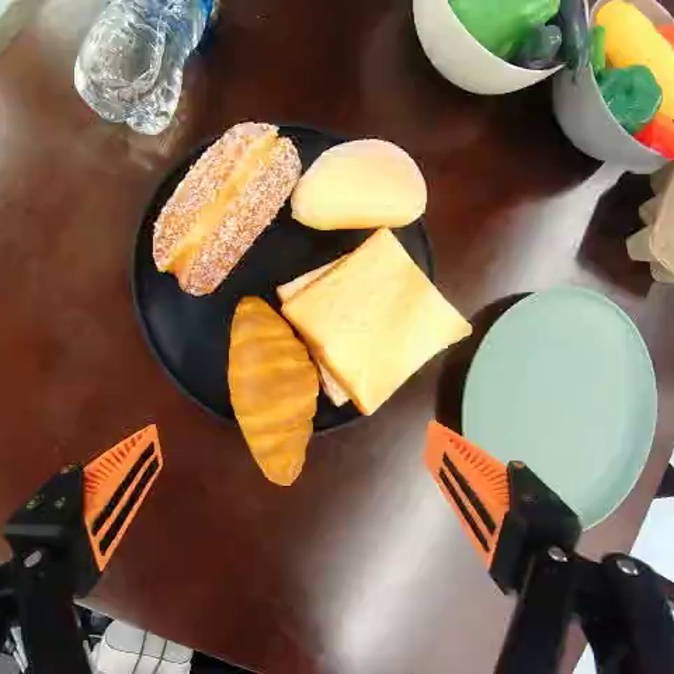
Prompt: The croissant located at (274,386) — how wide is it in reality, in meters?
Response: 0.06m

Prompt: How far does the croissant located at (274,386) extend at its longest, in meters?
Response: 0.13m

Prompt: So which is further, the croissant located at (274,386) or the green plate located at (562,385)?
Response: the green plate

